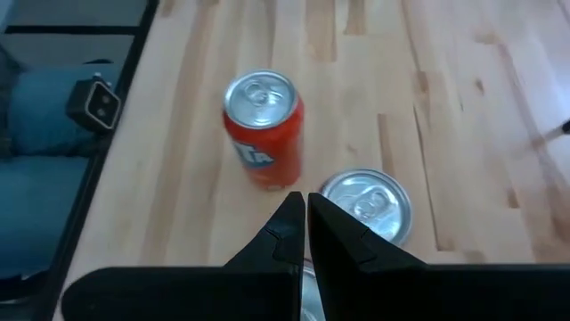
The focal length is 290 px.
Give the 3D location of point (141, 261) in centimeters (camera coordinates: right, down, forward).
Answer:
(-14.3, 10.4, 28.9)

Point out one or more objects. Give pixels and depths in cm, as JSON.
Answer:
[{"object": "red Fanta can", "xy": [263, 125], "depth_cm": 20.6}]

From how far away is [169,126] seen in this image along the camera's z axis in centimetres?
35.3

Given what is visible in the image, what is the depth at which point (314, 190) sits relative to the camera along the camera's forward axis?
0.308 meters

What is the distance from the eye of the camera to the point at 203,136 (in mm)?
344

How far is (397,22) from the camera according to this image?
15.92 inches

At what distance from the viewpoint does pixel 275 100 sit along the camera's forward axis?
0.704 feet

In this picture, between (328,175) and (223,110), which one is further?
(328,175)

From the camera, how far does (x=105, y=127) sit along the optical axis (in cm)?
33.5

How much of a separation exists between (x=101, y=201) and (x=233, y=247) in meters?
0.160

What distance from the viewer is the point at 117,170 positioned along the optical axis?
0.332 meters

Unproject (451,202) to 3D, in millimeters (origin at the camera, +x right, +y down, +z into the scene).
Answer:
(171, 46, 293)

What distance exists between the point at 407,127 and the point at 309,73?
0.455ft

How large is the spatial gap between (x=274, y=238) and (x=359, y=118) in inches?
11.62

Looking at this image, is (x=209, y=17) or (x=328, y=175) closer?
(x=328, y=175)

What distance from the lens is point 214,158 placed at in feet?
1.087

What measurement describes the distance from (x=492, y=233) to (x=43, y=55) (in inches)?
91.13

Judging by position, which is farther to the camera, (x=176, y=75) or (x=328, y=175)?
(x=176, y=75)
